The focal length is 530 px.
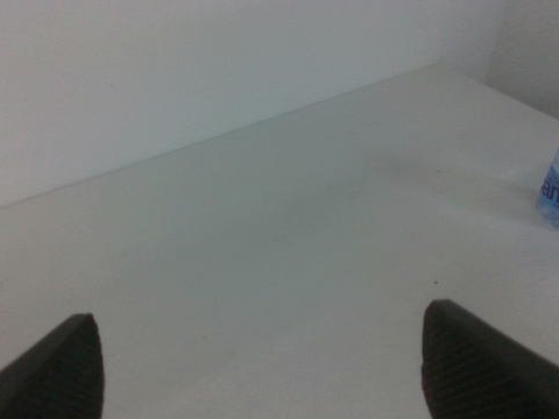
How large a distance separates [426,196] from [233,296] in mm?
269

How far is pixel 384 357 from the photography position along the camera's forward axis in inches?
17.61

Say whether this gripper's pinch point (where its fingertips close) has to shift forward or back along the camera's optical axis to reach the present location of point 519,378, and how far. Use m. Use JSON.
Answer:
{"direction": "back", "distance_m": 0.034}

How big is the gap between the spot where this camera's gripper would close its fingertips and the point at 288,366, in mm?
337

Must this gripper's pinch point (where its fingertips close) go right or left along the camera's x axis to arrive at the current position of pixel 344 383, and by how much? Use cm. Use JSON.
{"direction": "right", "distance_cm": 5.4}

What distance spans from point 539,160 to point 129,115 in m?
0.511

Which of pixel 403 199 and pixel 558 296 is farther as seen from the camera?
pixel 403 199

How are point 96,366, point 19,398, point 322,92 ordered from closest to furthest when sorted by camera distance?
point 19,398 < point 96,366 < point 322,92

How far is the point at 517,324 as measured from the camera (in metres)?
0.474

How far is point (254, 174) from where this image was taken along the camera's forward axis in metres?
0.665

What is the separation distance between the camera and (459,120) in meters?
0.768

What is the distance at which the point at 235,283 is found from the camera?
0.520m

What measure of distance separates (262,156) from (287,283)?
0.231 meters

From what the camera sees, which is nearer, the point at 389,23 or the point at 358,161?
the point at 358,161

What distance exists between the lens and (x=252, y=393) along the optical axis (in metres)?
0.421

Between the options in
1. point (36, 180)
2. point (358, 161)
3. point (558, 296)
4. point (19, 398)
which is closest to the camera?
point (19, 398)

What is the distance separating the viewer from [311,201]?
2.044 feet

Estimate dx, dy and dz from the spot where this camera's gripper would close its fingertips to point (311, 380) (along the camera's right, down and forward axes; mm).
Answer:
(28, 107, 311)

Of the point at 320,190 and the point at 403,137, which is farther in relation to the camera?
the point at 403,137

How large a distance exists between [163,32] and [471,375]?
0.563m

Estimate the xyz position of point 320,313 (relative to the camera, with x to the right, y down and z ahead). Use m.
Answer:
(0.038, 0.096, 0.487)

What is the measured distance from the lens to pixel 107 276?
0.528 m

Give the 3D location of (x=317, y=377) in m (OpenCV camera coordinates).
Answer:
(0.031, 0.137, 0.432)

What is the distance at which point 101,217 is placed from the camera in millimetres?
601

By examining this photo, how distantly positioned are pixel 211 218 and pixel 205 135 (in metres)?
0.152

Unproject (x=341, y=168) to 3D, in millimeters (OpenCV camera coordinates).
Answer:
(79, -53, 678)

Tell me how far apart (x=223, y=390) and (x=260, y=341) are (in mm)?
57
